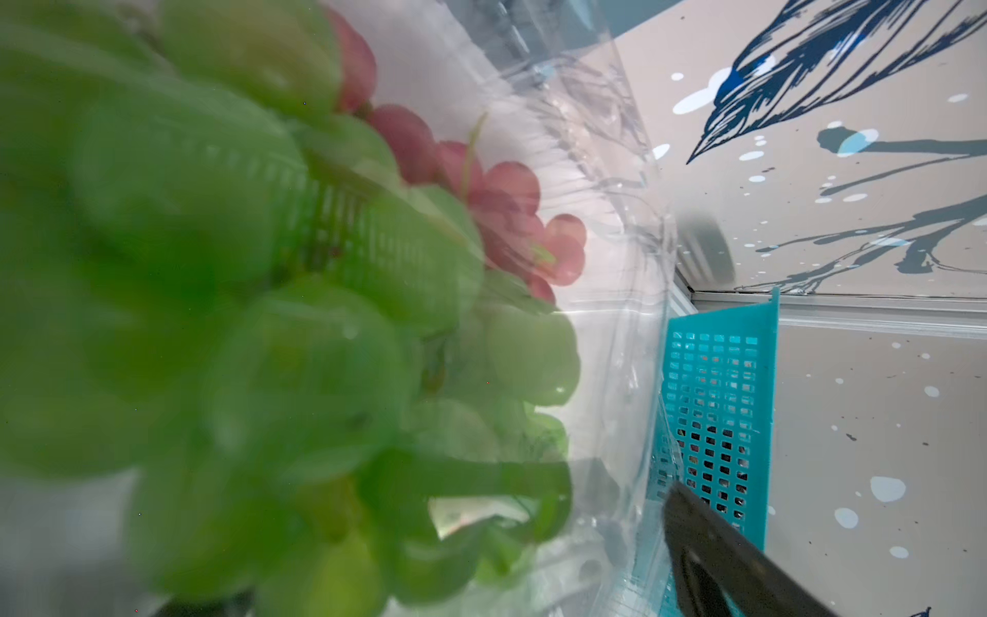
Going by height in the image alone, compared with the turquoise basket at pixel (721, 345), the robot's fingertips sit lower.
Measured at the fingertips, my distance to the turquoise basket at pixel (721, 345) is 34.8 centimeters.
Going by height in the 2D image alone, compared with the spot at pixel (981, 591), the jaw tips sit higher.
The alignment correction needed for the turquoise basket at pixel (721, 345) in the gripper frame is 23.4 centimeters to the right and 10.9 centimeters down.
